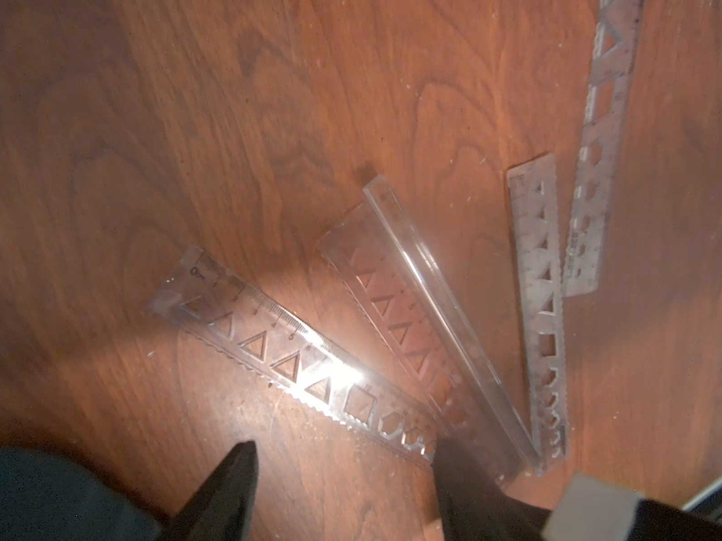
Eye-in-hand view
Estimate depth: the spot at x=148, y=353. Reply in plain English.
Measured from the camera, the spot at x=148, y=353 is 122mm away.
How far away from the viewer does the spot at x=448, y=363 sit? Reply in plain English.
The spot at x=448, y=363 sits 176mm from the camera.
Estimate depth: the spot at x=553, y=229. Reply in plain English.
In camera coordinates, the spot at x=553, y=229 has a depth of 181mm.
Is the camera more than 79mm away from the spot at x=637, y=87? True or false?
true
distance from camera to the spot at x=490, y=303? Reply in plain English.
The camera's distance to the spot at x=490, y=303 comes out to 177mm.
How far is the spot at x=158, y=484 from me, looking through this camera? Reply in plain English.
The spot at x=158, y=484 appears at a camera distance of 134mm.
From the viewpoint of this shot, is the spot at x=482, y=37 under 90mm away? True or false?
false
Find the distance between the spot at x=148, y=353 and the spot at x=637, y=87. Reply in plain English.
The direct distance between the spot at x=148, y=353 and the spot at x=637, y=87 works out to 282mm.
